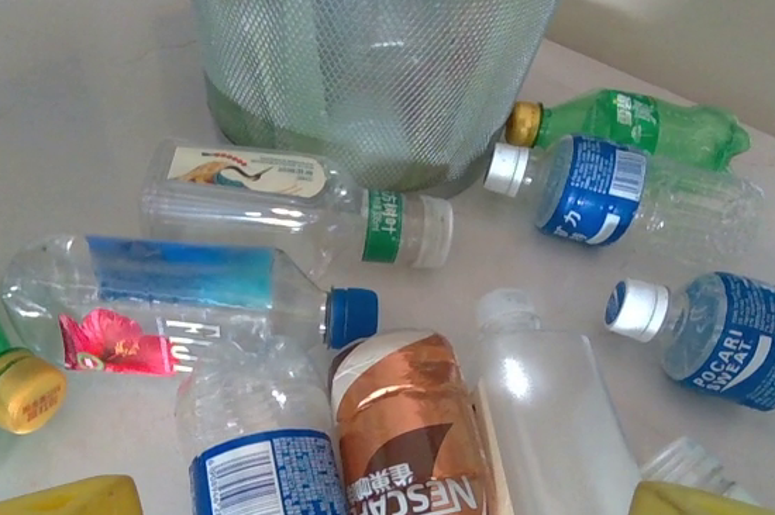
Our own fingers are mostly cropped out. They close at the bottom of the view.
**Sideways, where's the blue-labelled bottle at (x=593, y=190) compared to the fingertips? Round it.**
right 12 centimeters

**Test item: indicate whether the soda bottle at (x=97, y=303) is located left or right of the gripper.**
left

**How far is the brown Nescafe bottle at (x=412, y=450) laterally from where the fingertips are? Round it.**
right 1 centimeter

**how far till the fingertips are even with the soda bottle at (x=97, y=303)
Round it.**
approx. 14 centimeters

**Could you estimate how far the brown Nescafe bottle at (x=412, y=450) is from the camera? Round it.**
approx. 20 centimeters

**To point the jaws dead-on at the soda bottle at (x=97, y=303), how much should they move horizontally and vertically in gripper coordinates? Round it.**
left 12 centimeters, then down 3 centimeters

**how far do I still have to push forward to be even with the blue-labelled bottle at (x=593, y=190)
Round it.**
approx. 25 centimeters

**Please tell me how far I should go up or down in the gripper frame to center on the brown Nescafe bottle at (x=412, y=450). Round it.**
down 6 centimeters

